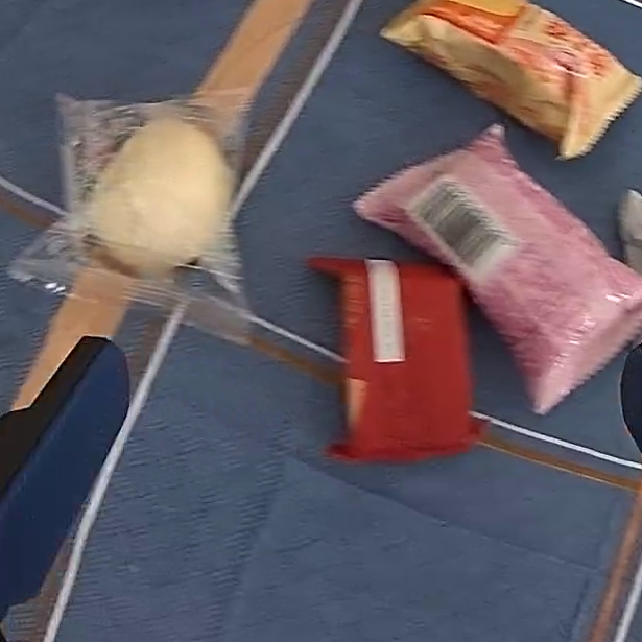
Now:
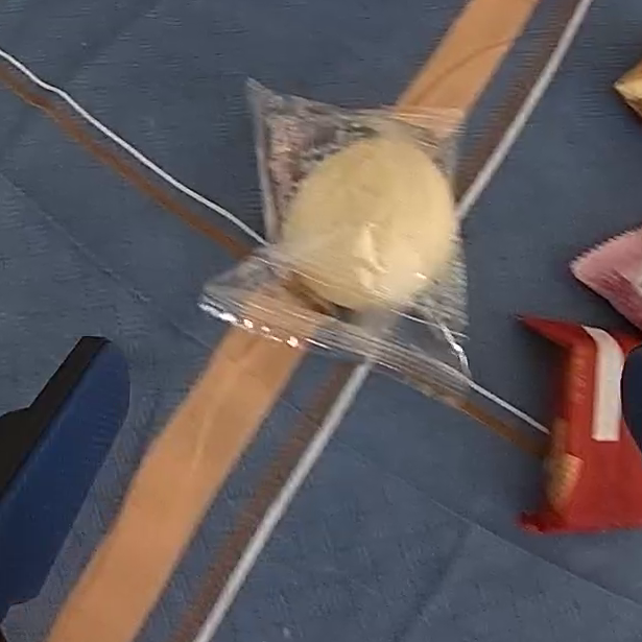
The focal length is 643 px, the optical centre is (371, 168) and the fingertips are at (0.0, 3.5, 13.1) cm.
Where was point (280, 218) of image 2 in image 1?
[81, 202]
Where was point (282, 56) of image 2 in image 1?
[100, 73]
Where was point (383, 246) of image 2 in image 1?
[146, 206]
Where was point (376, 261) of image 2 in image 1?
[147, 222]
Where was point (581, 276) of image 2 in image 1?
[365, 213]
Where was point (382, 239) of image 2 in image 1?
[145, 200]
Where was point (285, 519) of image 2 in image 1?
[121, 464]
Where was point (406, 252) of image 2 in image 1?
[166, 207]
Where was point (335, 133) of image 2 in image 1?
[114, 122]
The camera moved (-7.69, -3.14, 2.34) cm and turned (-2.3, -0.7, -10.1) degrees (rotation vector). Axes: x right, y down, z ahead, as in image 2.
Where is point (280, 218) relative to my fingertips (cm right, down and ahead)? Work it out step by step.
Same point in image 1: (81, 202)
Lens distortion: too large to triangulate
Depth ~ 19.0 cm
Right of the camera = (x - centre x) * depth / focal length = (280 - 371) * 19.0 / 643 = -2.7 cm
Down from the camera = (y - centre y) * depth / focal length = (218 - 168) * 19.0 / 643 = 1.5 cm
Offset = (right, down, depth) - fingertips = (-2.7, 1.5, 19.0) - (0.0, 3.5, 13.1) = (-2.7, -2.0, 5.9) cm
Would the fingertips close on that exact spot? no
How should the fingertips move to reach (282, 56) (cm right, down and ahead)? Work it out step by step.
Same point in image 1: (100, 73)
Lens distortion: too large to triangulate
Depth ~ 25.7 cm
Right of the camera = (x - centre x) * depth / focal length = (282 - 371) * 25.7 / 643 = -3.6 cm
Down from the camera = (y - centre y) * depth / focal length = (56 - 168) * 25.7 / 643 = -4.5 cm
Offset = (right, down, depth) - fingertips = (-3.6, -4.5, 25.7) - (0.0, 3.5, 13.1) = (-3.6, -8.0, 12.6) cm
Would the fingertips close on that exact spot? no
